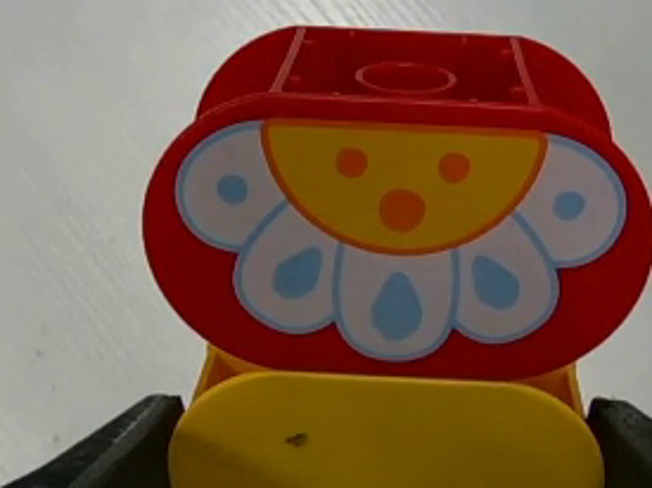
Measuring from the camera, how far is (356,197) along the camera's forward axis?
11.1 cm

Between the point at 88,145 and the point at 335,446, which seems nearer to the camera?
the point at 335,446

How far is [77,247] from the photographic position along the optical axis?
0.394 meters

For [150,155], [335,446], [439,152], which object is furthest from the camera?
[150,155]

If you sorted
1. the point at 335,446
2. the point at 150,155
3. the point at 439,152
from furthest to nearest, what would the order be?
the point at 150,155
the point at 335,446
the point at 439,152

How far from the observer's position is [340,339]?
0.397ft

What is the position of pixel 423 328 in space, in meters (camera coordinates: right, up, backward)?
(0.012, -0.011, -0.119)

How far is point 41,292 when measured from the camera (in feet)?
1.279

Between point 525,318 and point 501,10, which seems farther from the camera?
point 501,10

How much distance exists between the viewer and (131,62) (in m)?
0.413

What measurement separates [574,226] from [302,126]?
3.4cm

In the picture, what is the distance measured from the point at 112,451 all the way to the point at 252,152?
0.042 meters

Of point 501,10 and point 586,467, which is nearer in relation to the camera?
point 586,467

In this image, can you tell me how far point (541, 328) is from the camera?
117 mm

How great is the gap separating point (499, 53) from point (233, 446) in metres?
0.065

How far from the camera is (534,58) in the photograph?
0.131 metres

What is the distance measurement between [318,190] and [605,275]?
0.037 m

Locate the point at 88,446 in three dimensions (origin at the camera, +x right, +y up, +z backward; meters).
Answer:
(-0.031, -0.026, -0.122)

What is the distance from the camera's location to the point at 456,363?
121 millimetres

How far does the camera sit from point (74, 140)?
1.330ft

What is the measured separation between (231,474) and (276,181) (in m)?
0.046

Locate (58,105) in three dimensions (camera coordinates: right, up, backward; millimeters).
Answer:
(-114, 59, -410)
